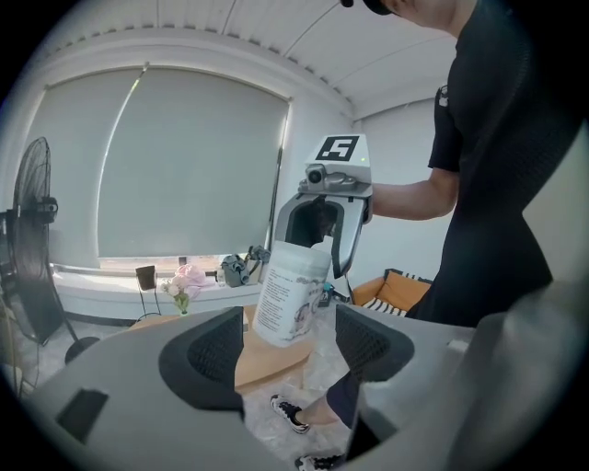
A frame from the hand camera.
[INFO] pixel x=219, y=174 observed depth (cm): 120
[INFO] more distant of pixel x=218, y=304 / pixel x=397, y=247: pixel x=397, y=247
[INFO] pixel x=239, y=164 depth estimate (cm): 128
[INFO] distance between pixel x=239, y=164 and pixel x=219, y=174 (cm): 23
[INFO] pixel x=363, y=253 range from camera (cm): 172
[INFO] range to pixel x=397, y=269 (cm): 138
